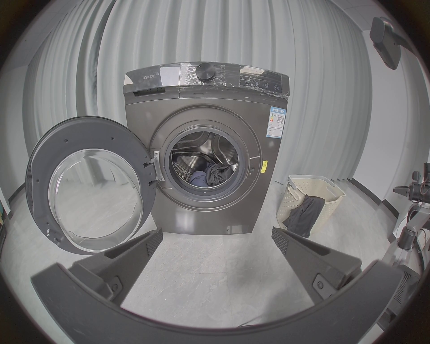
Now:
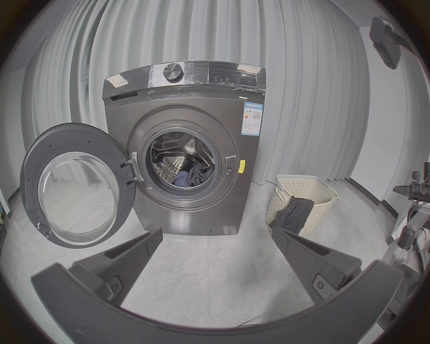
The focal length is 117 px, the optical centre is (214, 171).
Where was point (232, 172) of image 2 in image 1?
[254, 172]
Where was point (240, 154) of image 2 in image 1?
[263, 155]
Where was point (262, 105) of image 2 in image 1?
[285, 110]
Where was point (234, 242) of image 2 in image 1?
[249, 240]
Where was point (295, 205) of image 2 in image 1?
[309, 203]
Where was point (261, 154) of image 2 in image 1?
hidden
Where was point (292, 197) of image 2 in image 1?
[306, 196]
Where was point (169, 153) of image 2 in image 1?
[184, 152]
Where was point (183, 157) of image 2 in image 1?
[197, 157]
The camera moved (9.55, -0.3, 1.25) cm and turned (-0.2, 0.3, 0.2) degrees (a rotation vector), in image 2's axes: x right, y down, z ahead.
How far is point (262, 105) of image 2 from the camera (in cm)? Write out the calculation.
Same point in image 1: (285, 110)
Lens distortion: too large to triangulate
Depth by eye ≈ 34.6 cm
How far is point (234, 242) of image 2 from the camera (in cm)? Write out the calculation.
Same point in image 1: (249, 240)
Lens distortion: too large to triangulate
Depth by eye ≈ 64.3 cm
